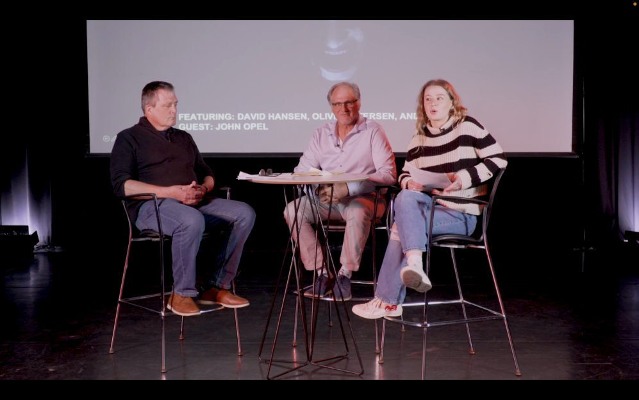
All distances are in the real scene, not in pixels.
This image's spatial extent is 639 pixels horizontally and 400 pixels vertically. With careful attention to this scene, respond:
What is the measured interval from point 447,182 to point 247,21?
10.7ft

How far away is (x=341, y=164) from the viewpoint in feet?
11.7

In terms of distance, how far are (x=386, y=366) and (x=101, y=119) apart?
12.4 feet

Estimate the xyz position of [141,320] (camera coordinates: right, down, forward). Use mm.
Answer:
(-980, 665, 3361)

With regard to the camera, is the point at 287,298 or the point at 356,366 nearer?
the point at 356,366

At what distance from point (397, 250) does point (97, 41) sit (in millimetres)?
3864

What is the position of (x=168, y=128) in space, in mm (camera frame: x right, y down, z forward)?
(-780, -367, 3143)

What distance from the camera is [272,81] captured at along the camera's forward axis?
5.33 metres

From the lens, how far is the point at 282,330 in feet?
10.4

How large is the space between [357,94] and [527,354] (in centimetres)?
168

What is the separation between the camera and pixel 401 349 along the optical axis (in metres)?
2.82

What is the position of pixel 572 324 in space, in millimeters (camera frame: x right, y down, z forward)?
(1325, 652, 3195)

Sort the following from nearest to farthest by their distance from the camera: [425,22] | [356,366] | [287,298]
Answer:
[356,366]
[287,298]
[425,22]

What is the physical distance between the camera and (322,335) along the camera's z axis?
10.1ft

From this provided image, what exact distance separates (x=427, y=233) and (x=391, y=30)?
3174 mm

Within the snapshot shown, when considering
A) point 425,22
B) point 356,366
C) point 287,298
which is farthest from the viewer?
point 425,22

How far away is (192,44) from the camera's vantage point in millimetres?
5305

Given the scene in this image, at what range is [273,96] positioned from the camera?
5336 mm

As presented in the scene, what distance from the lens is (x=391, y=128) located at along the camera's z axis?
17.5ft

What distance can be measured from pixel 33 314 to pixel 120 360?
1.07 meters

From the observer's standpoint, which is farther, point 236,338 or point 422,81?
point 422,81

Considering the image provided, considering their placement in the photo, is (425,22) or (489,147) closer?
(489,147)

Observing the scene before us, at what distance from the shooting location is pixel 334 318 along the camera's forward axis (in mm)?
3369
